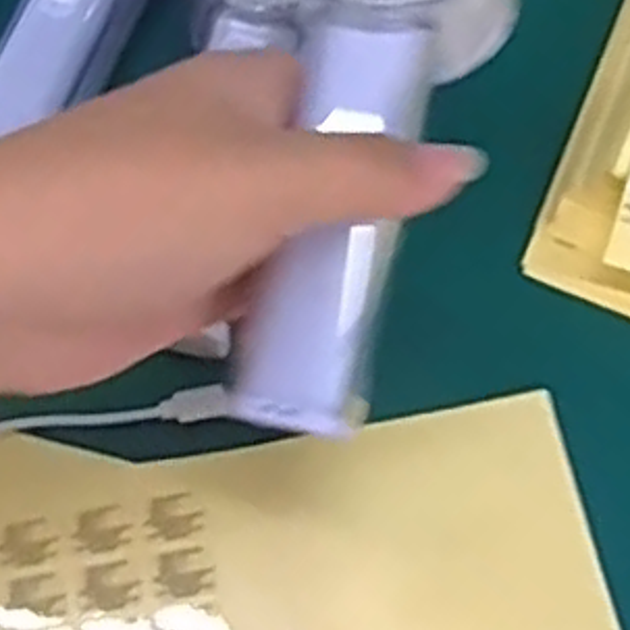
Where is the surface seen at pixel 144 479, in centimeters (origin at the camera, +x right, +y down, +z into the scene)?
(-5.2, 5.0, 34.9)

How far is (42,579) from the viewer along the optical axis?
334 mm

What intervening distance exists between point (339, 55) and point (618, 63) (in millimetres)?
151

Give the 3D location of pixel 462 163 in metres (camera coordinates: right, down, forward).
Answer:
(0.034, -0.035, 0.273)

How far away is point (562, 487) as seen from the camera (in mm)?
354

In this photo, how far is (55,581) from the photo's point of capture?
0.335m

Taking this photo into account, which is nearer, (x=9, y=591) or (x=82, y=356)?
(x=82, y=356)

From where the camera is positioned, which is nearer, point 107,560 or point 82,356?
point 82,356

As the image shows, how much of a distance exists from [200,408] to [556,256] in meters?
0.127

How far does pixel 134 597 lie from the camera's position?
0.336m

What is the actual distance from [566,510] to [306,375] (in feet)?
0.389

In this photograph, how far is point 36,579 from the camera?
334mm

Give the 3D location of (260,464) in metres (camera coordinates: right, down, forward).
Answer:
(-0.017, 0.046, 0.354)

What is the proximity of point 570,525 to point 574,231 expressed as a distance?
0.313 feet

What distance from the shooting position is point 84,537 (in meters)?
0.340

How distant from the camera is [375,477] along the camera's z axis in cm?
35.5

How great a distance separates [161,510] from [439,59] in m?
0.153

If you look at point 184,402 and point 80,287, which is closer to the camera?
point 80,287

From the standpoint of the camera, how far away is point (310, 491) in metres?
0.352

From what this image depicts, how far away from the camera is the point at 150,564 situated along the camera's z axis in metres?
0.339
